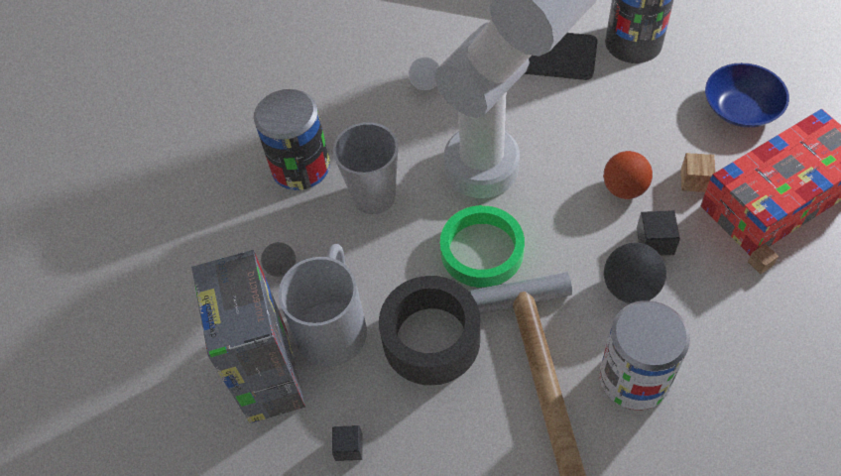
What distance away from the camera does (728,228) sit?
102.3cm

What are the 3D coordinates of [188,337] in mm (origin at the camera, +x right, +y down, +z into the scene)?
(-259, 112, 998)

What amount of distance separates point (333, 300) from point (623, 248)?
32.5 centimetres

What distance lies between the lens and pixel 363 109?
1.159 metres

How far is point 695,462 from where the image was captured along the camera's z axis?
2.929 feet

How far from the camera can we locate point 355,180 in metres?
1.001

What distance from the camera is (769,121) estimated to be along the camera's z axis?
3.527ft

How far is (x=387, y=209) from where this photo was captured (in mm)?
1074

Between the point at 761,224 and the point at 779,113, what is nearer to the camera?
the point at 761,224

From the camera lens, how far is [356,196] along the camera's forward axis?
1.041 metres

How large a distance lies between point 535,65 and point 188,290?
1.725 feet

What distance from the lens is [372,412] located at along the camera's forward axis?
0.940m

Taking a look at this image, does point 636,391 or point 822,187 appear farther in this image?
point 822,187

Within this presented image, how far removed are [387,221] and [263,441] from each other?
296 millimetres

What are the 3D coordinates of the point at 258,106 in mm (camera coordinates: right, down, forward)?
(-187, -151, 1027)

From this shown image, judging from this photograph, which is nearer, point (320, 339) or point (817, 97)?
point (320, 339)

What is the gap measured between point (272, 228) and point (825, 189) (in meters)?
0.630
